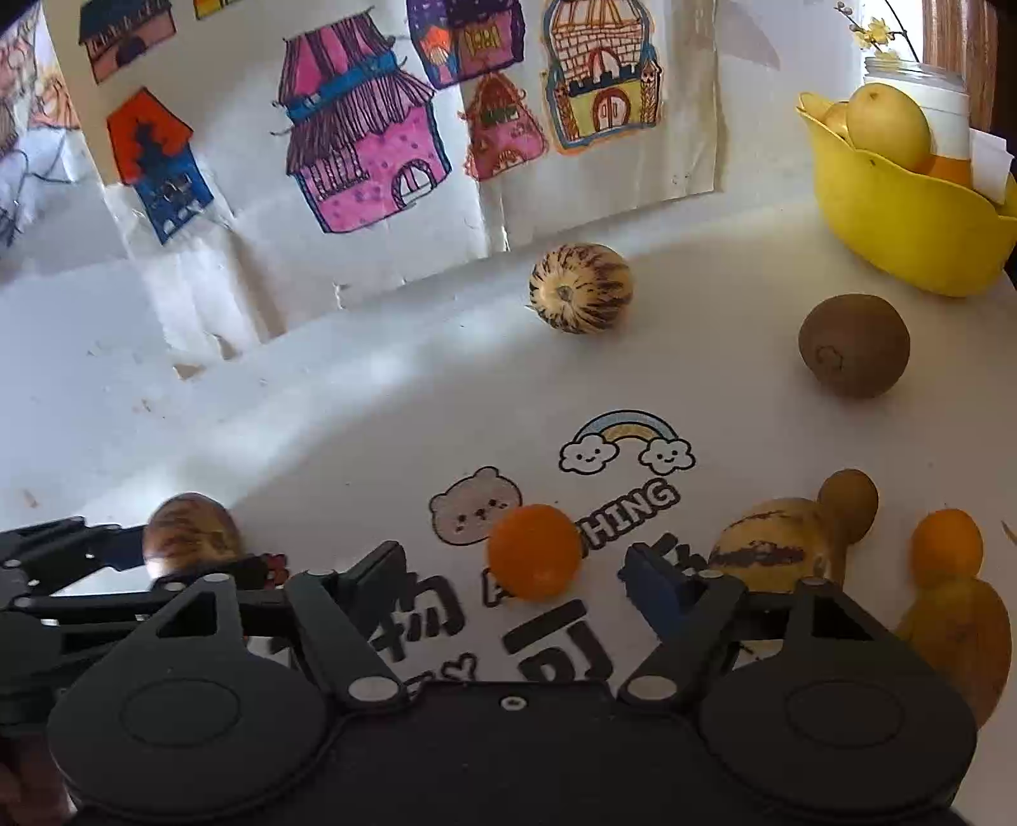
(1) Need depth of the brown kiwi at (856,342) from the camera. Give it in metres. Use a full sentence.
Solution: In this image, the depth of the brown kiwi at (856,342) is roughly 0.171 m.
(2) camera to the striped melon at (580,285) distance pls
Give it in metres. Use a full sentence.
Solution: From where the picture was taken, the striped melon at (580,285) is about 0.222 m away.
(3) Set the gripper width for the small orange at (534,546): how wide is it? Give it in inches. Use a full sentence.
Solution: Measured across, the small orange at (534,546) comes to 1.3 in.
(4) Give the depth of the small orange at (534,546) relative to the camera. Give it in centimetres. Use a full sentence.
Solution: From where the picture was taken, the small orange at (534,546) is about 15.7 cm away.
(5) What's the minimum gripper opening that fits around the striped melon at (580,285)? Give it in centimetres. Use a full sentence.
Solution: The true width of the striped melon at (580,285) is 5.3 cm.
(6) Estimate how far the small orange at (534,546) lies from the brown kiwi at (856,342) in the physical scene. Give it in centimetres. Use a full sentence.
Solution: The distance separating the brown kiwi at (856,342) and the small orange at (534,546) is roughly 16.8 cm.
